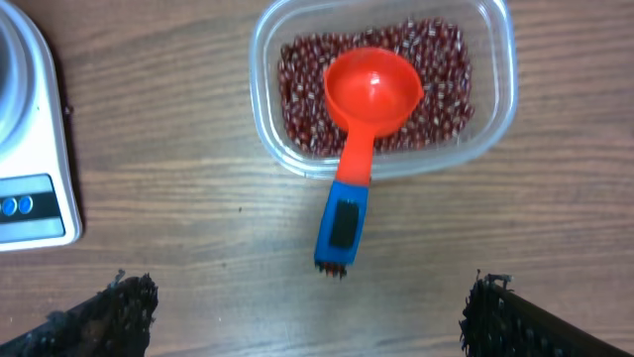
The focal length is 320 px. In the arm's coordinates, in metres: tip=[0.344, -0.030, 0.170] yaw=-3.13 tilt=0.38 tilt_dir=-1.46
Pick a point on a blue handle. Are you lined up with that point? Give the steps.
Blue handle: at (347, 204)
Where the gripper would land: (320, 232)
Offset right in the image ≈ 0.015 m
Offset up in the image ≈ 0.015 m
Image right, in the arm's axes = (cos(yaw), sin(yaw)) = (cos(-3.13), sin(-3.13)) = (-1.000, -0.012)
Image up, in the arm's axes = (-sin(yaw), cos(yaw)) = (0.012, -1.000)
Move = offset right × image right + offset up × image up = 0.015 × (-1.000, -0.012) + 0.015 × (0.012, -1.000) = (-0.015, -0.015) m
Goal = tip + move = (0.344, -0.030) + (-0.015, -0.015) = (0.329, -0.045) m
Length of the move = √((-0.015)² + (-0.015)²) = 0.021 m
Lined up (within 0.02 m)? 0.021 ≥ 0.02, so no
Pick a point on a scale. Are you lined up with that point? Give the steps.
Scale: at (41, 222)
Where the gripper would land: (320, 232)
Offset right in the image ≈ -0.238 m
Offset up in the image ≈ -0.015 m, ignoring height (the point only appears above the landing spot because of the viewpoint)
Image right, in the arm's axes = (cos(yaw), sin(yaw)) = (cos(-3.13), sin(-3.13)) = (-1.000, -0.012)
Image up, in the arm's axes = (-sin(yaw), cos(yaw)) = (0.012, -1.000)
Move = offset right × image right + offset up × image up = -0.238 × (-1.000, -0.012) + (-0.015) × (0.012, -1.000) = (0.238, 0.018) m
Goal = tip + move = (0.344, -0.030) + (0.238, 0.018) = (0.582, -0.012) m
Length of the move = √(0.238² + 0.018²) = 0.239 m
Lined up (within 0.02 m)? 0.239 ≥ 0.02, so no
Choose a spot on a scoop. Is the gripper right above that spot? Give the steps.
Scoop: at (372, 87)
Where the gripper would land: (320, 232)
Offset right in the image ≈ 0.037 m
Offset up in the image ≈ 0.094 m
Image right, in the arm's axes = (cos(yaw), sin(yaw)) = (cos(-3.13), sin(-3.13)) = (-1.000, -0.012)
Image up, in the arm's axes = (-sin(yaw), cos(yaw)) = (0.012, -1.000)
Move = offset right × image right + offset up × image up = 0.037 × (-1.000, -0.012) + 0.094 × (0.012, -1.000) = (-0.036, -0.094) m
Goal = tip + move = (0.344, -0.030) + (-0.036, -0.094) = (0.308, -0.124) m
Length of the move = √((-0.036)² + (-0.094)²) = 0.101 m
Lined up (within 0.02 m)? 0.101 ≥ 0.02, so no
